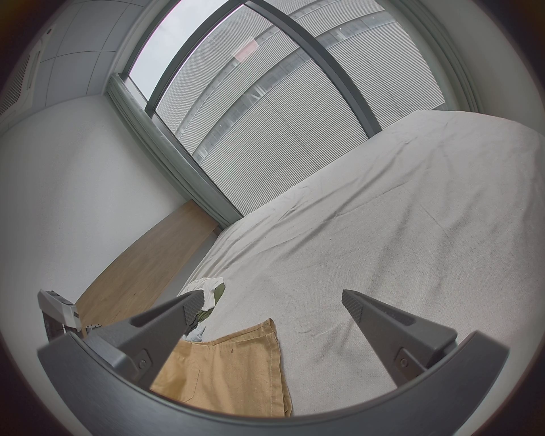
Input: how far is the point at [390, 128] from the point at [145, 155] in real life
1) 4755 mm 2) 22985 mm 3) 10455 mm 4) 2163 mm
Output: 4
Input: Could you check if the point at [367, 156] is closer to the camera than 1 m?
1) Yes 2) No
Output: 1
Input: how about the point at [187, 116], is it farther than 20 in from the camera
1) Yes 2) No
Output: 1
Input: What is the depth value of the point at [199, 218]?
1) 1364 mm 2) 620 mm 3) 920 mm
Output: 1
